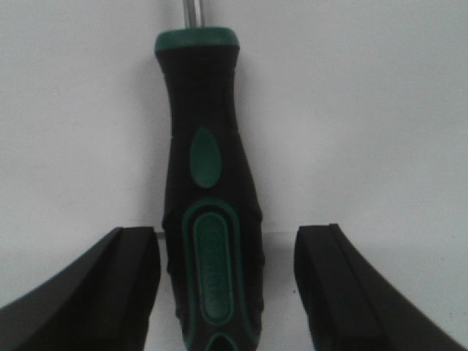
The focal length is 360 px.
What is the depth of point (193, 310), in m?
0.113
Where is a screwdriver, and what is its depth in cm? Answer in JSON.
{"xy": [212, 219], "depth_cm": 10.6}
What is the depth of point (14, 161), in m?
0.131
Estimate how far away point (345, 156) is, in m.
0.136
